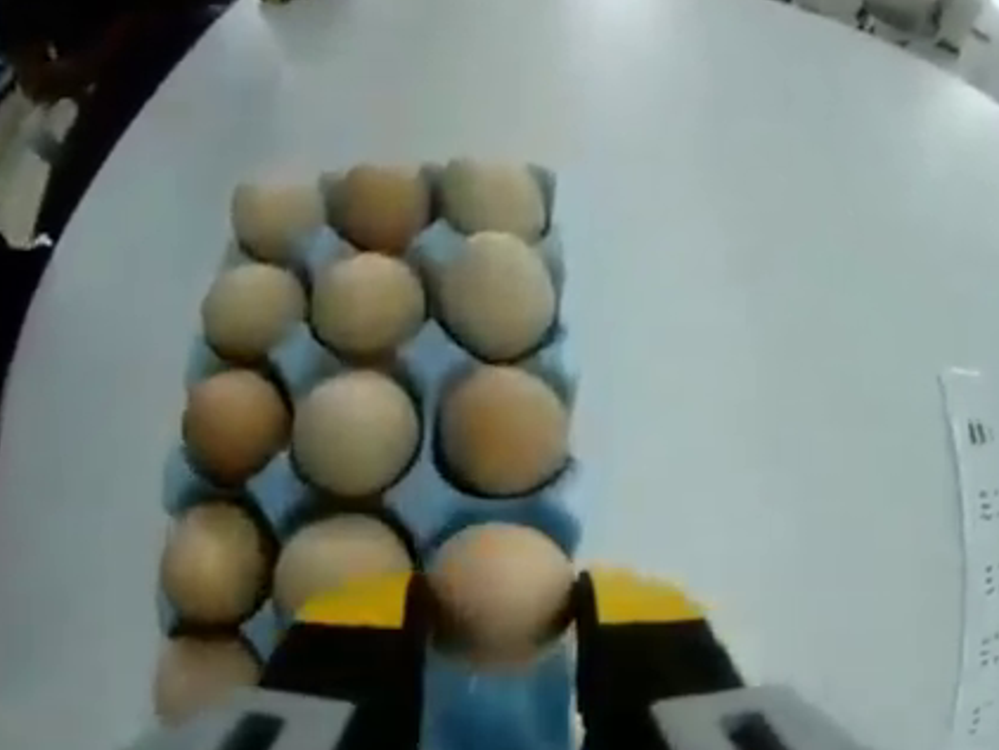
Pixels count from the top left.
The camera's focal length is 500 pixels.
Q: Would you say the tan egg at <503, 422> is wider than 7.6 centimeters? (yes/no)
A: no
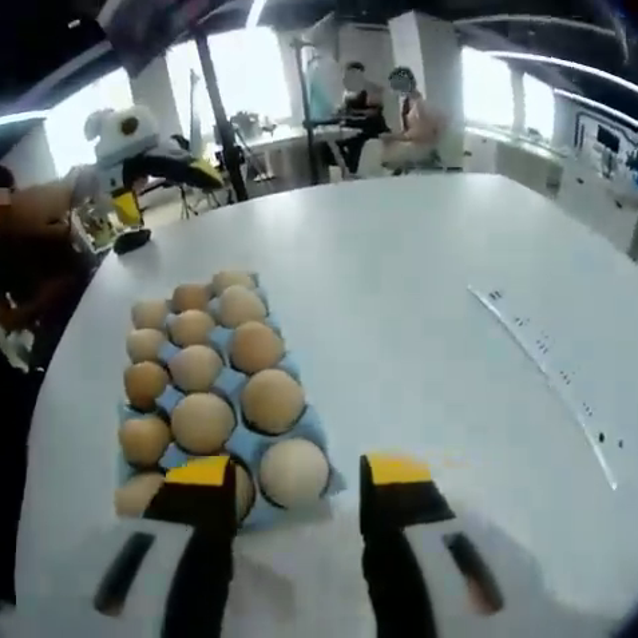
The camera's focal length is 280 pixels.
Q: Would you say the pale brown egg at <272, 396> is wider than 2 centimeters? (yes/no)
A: yes
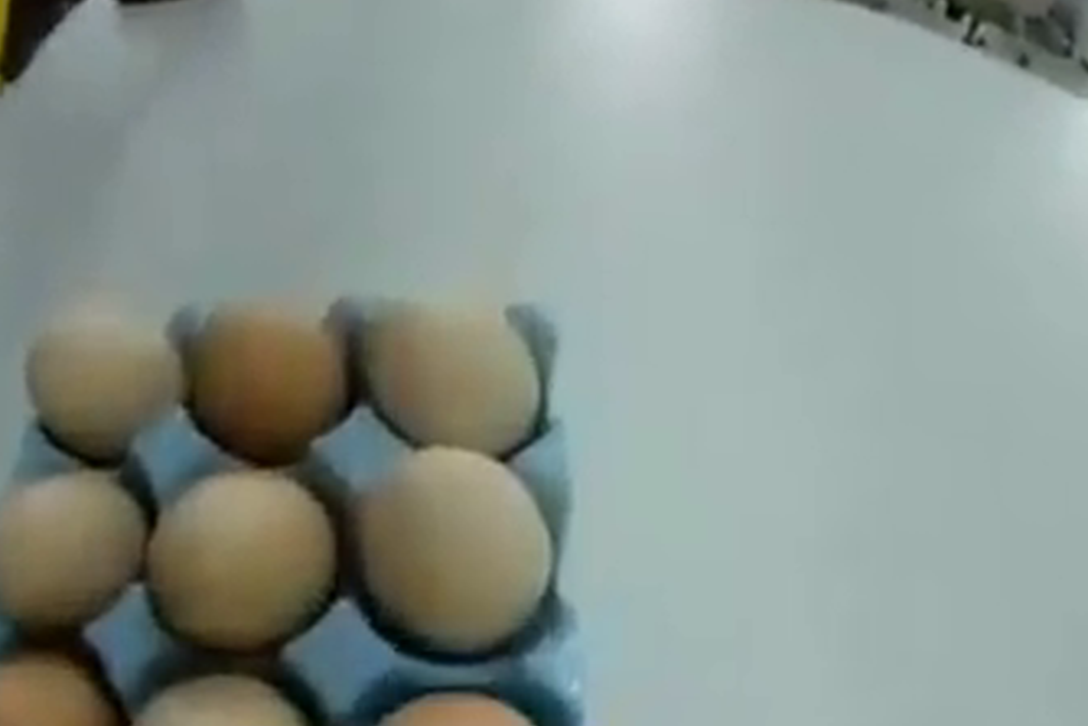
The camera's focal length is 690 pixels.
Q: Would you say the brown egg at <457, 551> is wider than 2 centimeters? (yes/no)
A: yes
